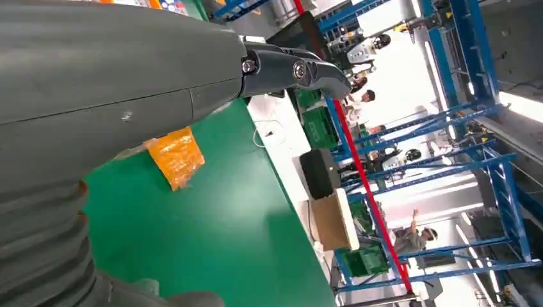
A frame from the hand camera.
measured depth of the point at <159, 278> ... 371 millimetres.
